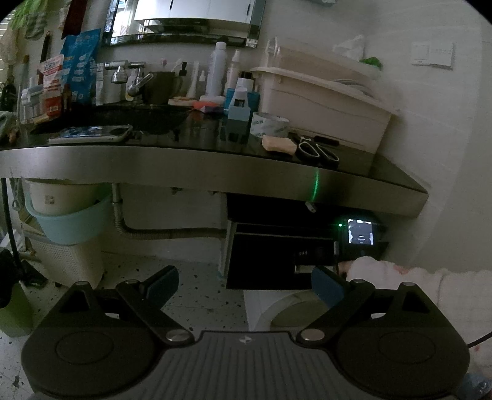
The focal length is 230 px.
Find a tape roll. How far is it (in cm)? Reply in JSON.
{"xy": [270, 124], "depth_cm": 43.4}
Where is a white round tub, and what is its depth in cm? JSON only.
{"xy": [286, 310], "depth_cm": 69.0}
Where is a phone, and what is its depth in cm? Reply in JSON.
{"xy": [89, 134], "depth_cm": 32.1}
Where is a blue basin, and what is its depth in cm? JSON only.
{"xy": [67, 218], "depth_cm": 52.9}
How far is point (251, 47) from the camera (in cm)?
64.5
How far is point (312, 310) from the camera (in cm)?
71.2
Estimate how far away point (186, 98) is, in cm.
67.5
